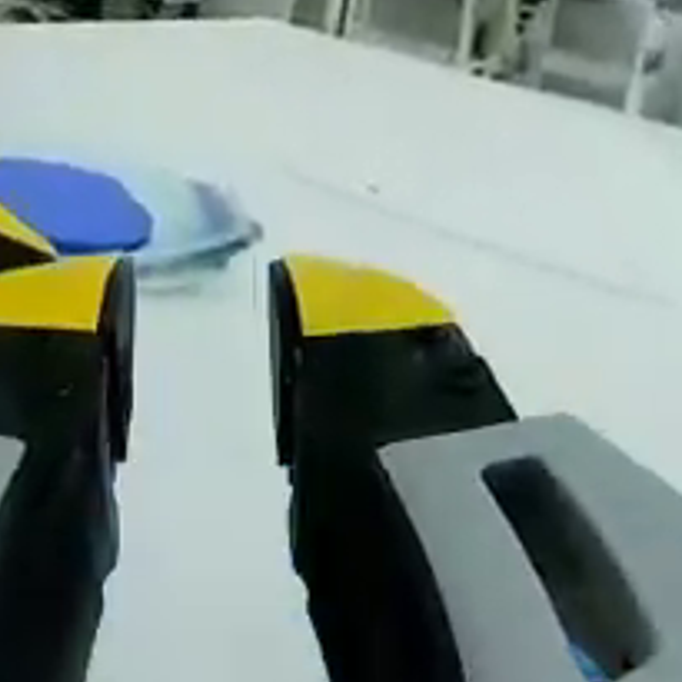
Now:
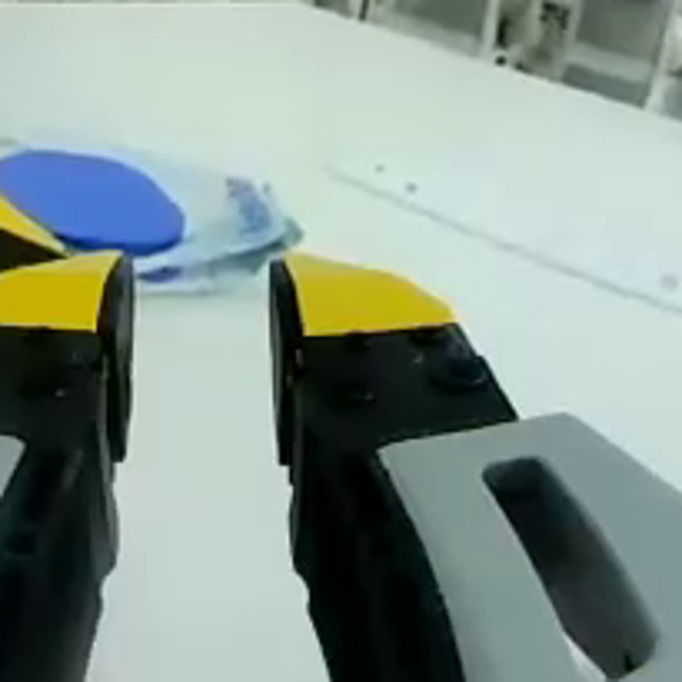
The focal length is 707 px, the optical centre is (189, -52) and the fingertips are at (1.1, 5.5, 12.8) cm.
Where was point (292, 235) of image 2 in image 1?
[254, 235]
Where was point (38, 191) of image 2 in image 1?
[18, 196]
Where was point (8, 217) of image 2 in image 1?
out of view
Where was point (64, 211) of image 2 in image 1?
[45, 214]
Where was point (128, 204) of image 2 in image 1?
[100, 207]
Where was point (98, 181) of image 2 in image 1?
[71, 186]
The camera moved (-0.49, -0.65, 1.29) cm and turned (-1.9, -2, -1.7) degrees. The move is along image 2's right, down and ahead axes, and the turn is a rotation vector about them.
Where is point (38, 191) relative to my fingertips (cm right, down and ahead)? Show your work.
Match in image 1: (18, 196)
Lens distortion: too large to triangulate
Estimated depth ≈ 33.8 cm
Right of the camera ≈ -7.7 cm
Down from the camera ≈ 12.3 cm
Offset = (right, down, depth) - fingertips = (-7.7, 12.3, 33.8) - (1.1, 5.5, 12.8) = (-8.8, 6.8, 21.0) cm
Between the fingers? no
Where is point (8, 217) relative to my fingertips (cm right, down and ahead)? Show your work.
Match in image 1: out of view, so can't triangulate
Estimated depth ≈ 20.2 cm
Right of the camera ≈ -5.6 cm
Down from the camera ≈ 8.3 cm
Offset = (right, down, depth) - fingertips = (-5.6, 8.3, 20.2) - (1.1, 5.5, 12.8) = (-6.7, 2.8, 7.4) cm
Between the fingers? no
